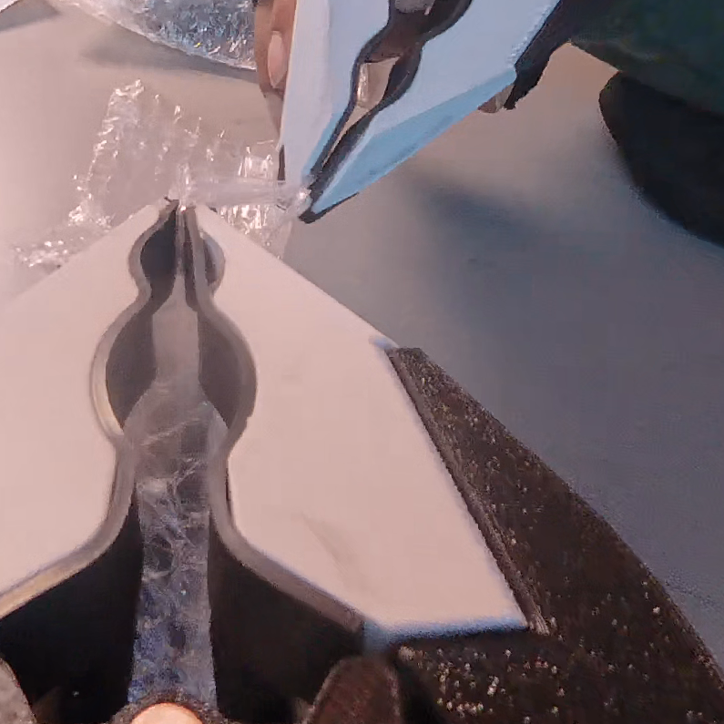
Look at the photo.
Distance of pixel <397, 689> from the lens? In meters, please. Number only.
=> 0.065
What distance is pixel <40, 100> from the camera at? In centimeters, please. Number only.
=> 29.6
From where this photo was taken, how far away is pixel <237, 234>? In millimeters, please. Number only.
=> 119
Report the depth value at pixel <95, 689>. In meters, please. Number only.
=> 0.186
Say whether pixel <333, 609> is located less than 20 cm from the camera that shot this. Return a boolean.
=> True
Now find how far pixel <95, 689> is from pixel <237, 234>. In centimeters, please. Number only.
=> 13.4
